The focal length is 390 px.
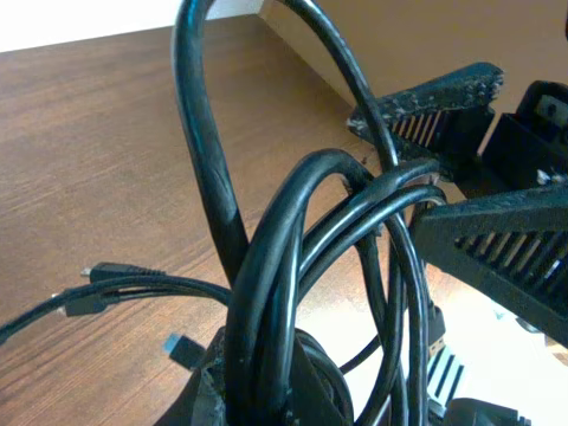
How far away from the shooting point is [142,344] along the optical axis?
0.414 meters

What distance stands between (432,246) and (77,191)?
0.464 m

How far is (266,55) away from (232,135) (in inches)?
11.82

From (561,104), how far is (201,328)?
0.403 metres

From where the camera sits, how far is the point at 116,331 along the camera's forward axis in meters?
0.409

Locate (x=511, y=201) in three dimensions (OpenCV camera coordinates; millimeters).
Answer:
(70, -3, 121)

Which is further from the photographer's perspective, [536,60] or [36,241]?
[536,60]

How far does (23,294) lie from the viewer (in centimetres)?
38.4

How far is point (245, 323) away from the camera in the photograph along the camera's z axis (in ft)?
0.202

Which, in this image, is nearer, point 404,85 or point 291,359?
point 291,359

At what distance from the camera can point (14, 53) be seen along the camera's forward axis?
53.6 centimetres

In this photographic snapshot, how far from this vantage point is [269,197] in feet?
2.058

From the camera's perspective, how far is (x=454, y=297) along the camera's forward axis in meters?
0.717

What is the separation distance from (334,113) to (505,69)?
329 millimetres

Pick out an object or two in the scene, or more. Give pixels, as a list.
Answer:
- cables (288, 238)

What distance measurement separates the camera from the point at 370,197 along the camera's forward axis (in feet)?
0.333

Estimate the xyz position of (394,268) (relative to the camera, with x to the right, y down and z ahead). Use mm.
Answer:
(36, 18, 129)
